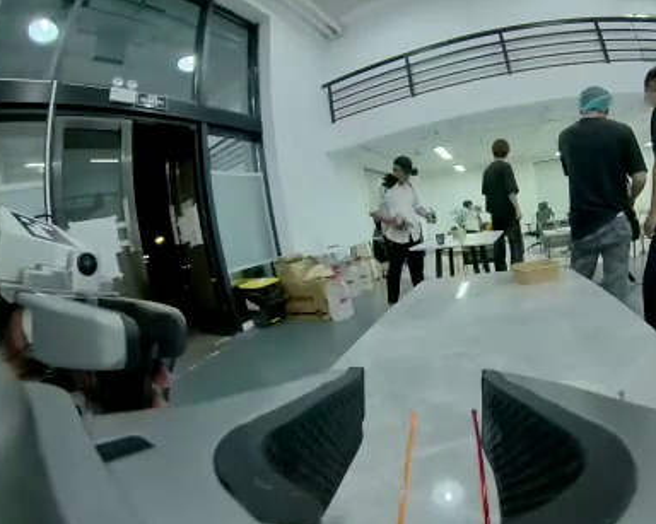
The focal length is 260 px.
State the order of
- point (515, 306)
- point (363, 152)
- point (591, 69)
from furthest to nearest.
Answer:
1. point (363, 152)
2. point (591, 69)
3. point (515, 306)

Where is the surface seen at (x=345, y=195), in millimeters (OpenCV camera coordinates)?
(272, -1122, 4326)

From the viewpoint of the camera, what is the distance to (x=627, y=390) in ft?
0.603

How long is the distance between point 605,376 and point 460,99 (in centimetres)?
374.0

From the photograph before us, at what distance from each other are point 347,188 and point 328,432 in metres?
4.480

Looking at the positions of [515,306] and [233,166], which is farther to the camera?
[233,166]

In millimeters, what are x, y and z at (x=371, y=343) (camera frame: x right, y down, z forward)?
(101, 206, 629)

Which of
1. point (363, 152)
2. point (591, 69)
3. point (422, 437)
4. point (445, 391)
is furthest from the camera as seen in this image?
point (363, 152)

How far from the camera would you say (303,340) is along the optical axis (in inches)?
99.64

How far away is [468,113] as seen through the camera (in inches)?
108.39

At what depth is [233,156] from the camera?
11.016 feet

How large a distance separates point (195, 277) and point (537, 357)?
3.507 meters

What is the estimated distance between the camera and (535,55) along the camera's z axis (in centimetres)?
206.8

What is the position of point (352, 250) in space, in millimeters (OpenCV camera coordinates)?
(385, -189, 4147)

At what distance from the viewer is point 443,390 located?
0.379m

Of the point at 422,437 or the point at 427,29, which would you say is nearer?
the point at 422,437

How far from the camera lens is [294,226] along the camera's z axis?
3.553 meters

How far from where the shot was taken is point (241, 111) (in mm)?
3382

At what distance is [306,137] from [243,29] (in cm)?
203.2

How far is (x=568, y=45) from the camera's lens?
1.747 m

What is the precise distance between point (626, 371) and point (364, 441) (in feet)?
1.402

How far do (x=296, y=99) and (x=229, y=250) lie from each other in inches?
91.99

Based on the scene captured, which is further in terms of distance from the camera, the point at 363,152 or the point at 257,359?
the point at 363,152
